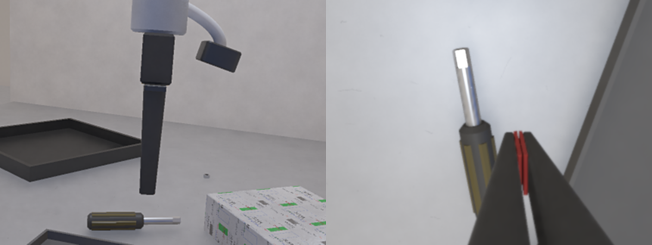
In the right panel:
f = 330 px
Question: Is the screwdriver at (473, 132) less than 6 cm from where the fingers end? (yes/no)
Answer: Yes

